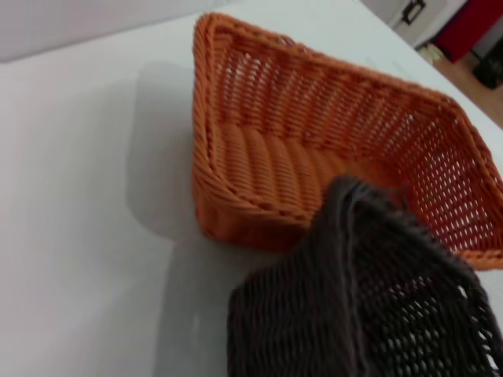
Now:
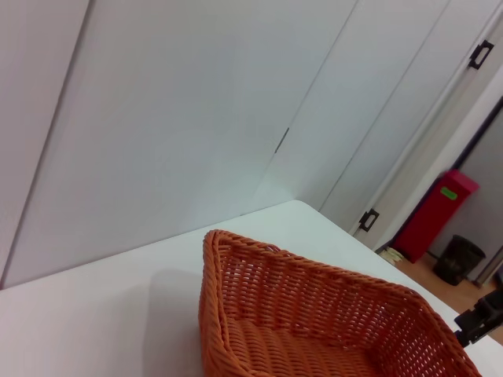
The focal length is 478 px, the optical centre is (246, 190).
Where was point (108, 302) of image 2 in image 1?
[85, 98]
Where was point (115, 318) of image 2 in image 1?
[95, 117]
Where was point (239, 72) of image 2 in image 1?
out of view
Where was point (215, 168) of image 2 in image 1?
out of view
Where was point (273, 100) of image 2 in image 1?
out of view
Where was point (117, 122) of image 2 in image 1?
out of view
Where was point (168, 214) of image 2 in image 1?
out of view
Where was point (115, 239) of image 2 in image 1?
[89, 21]
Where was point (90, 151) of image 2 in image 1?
out of view
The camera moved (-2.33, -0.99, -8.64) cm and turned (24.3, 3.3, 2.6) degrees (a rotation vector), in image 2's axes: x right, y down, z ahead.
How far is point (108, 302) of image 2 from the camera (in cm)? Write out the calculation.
Match in image 1: (85, 98)
Lens distortion: small
Corrected for the turn = (85, 98) rotated by (-24.3, -3.3, -2.6) degrees = (52, 313)
Shift in x = 52 − 108 = -56 px
Pixels from centre = 52 − 246 = -194 px
Depth = (focal length × move right − pixels from centre × move ahead) / shift = (478 × (-2.33) − (-194) × (-8.64)) / (-56) = (-1113.74 − 1676.16) / (-56) = -2789.9 / (-56) = 49.8 cm
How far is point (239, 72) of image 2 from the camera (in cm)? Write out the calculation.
Match in image 1: out of view, so can't triangulate
Estimated depth ≈ 50.3 cm
